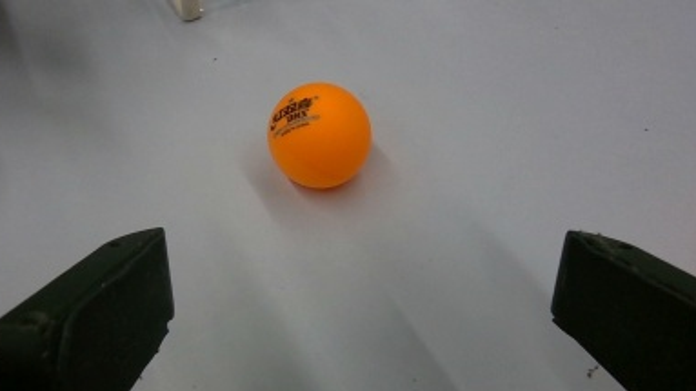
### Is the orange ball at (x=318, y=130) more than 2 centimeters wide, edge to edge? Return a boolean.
true

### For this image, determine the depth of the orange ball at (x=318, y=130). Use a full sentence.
The estimated depth of the orange ball at (x=318, y=130) from the camera is 13.4 centimeters.

